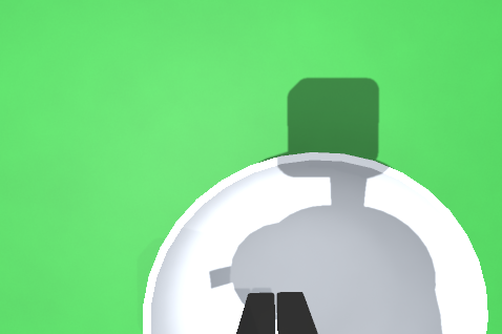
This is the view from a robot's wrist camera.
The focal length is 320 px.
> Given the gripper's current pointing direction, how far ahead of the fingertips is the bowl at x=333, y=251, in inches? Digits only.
2.0
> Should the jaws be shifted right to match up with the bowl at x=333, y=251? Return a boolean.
true
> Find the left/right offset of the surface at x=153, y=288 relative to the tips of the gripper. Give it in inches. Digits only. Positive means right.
-1.9
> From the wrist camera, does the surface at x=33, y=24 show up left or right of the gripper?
left
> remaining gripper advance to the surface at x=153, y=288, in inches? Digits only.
0.5
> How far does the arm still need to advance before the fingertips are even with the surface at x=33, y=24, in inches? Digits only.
2.2
